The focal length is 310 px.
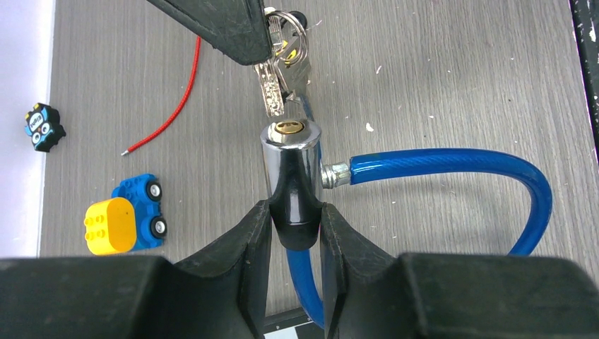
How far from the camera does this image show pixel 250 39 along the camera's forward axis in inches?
4.39

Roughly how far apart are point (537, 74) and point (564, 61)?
0.075 ft

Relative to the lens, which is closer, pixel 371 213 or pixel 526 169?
pixel 526 169

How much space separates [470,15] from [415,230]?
0.227 m

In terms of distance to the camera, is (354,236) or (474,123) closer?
(354,236)

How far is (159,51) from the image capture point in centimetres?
43.7

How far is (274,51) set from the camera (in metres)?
0.118

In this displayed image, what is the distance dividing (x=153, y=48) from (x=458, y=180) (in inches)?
17.20

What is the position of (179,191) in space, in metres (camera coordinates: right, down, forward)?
(-0.157, 0.028, 0.398)

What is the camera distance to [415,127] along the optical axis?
0.314 metres

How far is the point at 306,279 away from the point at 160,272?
0.133 metres

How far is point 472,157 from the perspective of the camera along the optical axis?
14.9 centimetres

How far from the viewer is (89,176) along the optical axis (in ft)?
1.485

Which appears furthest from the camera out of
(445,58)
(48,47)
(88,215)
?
(48,47)

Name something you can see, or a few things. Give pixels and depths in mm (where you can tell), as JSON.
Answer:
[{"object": "lock cylinder", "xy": [289, 159], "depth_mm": 116}, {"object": "red cord", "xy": [172, 119]}, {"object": "key", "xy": [269, 88], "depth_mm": 124}, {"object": "blue-and-yellow toy car", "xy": [127, 220], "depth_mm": 357}, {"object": "blue cable", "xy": [452, 161]}]

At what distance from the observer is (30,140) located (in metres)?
0.493

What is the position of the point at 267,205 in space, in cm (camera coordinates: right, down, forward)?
(-1.4, 1.6, 13.4)

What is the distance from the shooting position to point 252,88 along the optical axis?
380 mm
